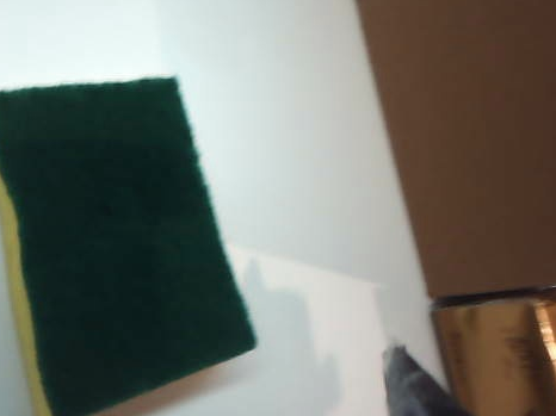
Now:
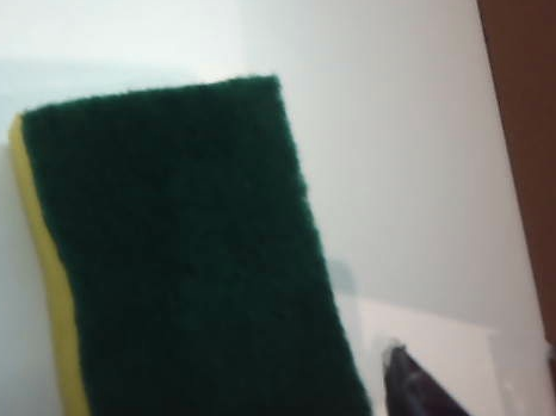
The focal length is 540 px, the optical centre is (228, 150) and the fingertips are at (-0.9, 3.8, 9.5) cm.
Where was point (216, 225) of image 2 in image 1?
[127, 180]
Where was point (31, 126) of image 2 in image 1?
out of view
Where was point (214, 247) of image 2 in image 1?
[125, 194]
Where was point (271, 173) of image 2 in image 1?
[170, 144]
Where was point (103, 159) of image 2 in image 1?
[40, 129]
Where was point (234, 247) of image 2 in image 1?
[141, 195]
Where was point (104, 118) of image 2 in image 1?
[42, 101]
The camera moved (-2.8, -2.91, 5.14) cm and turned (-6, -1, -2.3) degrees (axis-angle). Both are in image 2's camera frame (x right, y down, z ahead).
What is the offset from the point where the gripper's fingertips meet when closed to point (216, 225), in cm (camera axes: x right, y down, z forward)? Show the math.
Match in image 1: (127, 180)
Lens distortion: small
Without the rotation = (127, 180) rotated by (6, 1, 2.3) degrees = (137, 120)
Parallax in y = 120 - 225 = -105 px
Pixels from centre = 120 - 150 = -30 px
Depth = (focal length * move down - pixels from centre * move ahead) / parallax = (540 * (-2.91) - (-30) * 5.14) / (-105) = (-1571.4 - (-154.2)) / (-105) = -1417.2 / (-105) = 13.5 cm
Right of the camera = (x - centre x) * depth / focal length = (216 - 228) * 13.5 / 540 = -0.3 cm
Down from the camera = (y - centre y) * depth / focal length = (225 - 150) * 13.5 / 540 = 1.9 cm
Offset = (right, down, depth) - fingertips = (-0.3, 1.9, 13.5) - (-0.9, 3.8, 9.5) = (0.6, -1.9, 4.0) cm
Would closing now pinch that exact spot? no
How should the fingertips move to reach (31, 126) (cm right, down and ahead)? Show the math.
Match in image 1: out of view, so can't triangulate
Depth: about 11.6 cm
Right of the camera = (x - centre x) * depth / focal length = (31 - 228) * 11.6 / 540 = -4.2 cm
Down from the camera = (y - centre y) * depth / focal length = (126 - 150) * 11.6 / 540 = -0.5 cm
Offset = (right, down, depth) - fingertips = (-4.2, -0.5, 11.6) - (-0.9, 3.8, 9.5) = (-3.3, -4.3, 2.1) cm
Would closing now pinch that exact spot? no
